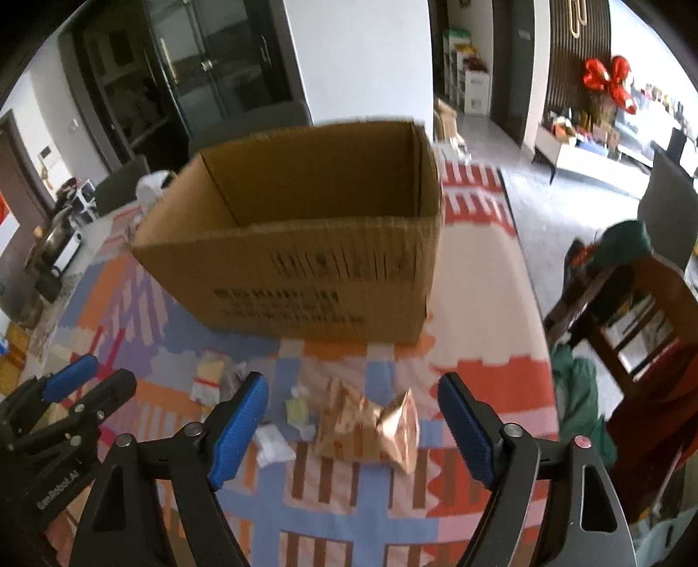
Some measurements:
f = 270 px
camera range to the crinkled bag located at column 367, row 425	7 in
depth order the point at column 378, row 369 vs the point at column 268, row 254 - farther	the point at column 378, row 369
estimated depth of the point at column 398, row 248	5 in
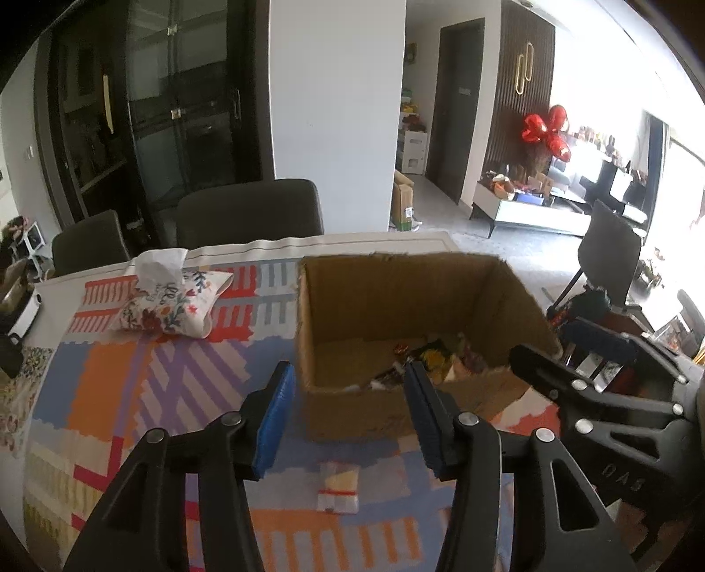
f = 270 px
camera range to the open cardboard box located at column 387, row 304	13 in
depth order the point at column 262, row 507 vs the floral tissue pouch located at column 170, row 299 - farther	the floral tissue pouch located at column 170, row 299
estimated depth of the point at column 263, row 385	13 in
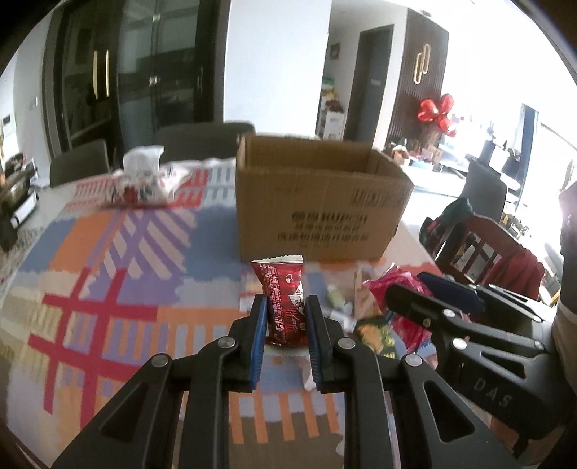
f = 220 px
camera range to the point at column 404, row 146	81 in
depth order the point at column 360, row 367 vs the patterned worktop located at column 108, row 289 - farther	the patterned worktop located at column 108, row 289
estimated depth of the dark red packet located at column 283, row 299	5 in
